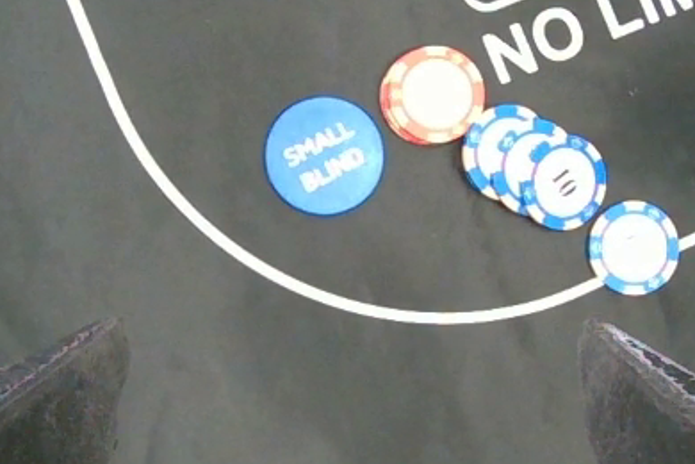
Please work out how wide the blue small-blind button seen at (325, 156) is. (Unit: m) Maybe 0.050 meters.
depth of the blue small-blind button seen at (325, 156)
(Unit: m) Depth: 0.315 meters.
